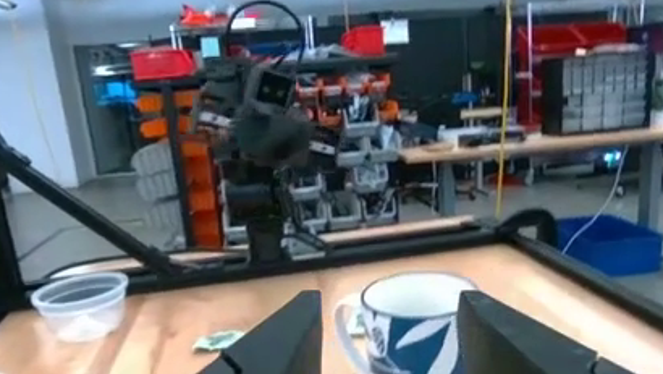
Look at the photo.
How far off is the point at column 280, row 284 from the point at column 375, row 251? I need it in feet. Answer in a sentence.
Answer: My estimate is 0.5 feet.
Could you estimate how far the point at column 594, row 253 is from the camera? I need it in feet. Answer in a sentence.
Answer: It's roughly 8.2 feet from the lens.
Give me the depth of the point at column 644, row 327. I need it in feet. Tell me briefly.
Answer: Approximately 1.6 feet.
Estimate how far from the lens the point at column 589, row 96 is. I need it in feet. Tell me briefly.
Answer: 8.2 feet, roughly.
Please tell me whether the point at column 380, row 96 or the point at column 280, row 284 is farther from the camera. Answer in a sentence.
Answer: The point at column 380, row 96 is the farther one.
